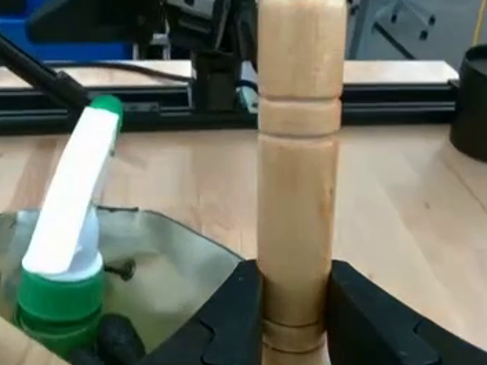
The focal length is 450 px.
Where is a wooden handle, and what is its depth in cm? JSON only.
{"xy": [304, 10], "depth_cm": 8.3}
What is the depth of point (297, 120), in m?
0.089
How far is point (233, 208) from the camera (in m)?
0.414
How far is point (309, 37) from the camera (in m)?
0.085
